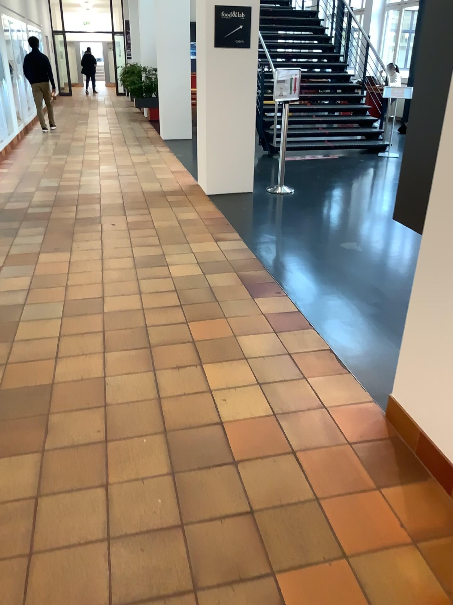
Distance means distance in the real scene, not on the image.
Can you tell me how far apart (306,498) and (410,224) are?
3.68 feet

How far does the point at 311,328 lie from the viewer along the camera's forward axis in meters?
3.07

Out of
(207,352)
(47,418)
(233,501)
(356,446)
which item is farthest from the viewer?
(207,352)

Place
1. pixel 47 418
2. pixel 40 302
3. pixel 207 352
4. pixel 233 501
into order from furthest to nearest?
pixel 40 302, pixel 207 352, pixel 47 418, pixel 233 501

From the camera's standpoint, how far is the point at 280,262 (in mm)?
4031

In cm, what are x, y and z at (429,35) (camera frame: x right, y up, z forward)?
(71, 91, 175)

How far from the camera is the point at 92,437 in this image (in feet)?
7.05

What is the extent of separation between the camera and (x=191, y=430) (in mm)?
2195

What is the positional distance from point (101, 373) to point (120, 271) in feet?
4.48

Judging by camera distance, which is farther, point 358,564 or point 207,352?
point 207,352

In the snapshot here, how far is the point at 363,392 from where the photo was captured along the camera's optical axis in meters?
2.47

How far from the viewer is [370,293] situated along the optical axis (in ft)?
11.6

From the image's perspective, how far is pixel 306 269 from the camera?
3898 mm

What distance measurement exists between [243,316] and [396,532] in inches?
66.1

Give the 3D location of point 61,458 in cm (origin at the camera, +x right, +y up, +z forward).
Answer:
(-67, -66, 204)

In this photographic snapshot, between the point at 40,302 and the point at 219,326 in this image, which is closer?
the point at 219,326

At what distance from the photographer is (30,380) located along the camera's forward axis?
99.6 inches

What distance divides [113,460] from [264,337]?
3.98 feet

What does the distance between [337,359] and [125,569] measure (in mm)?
1587

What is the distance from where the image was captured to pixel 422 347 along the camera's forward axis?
78.3 inches

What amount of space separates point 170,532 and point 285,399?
0.89m

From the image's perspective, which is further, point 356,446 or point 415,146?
point 356,446

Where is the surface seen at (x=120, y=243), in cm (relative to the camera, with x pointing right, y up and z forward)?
(-92, 46, 439)
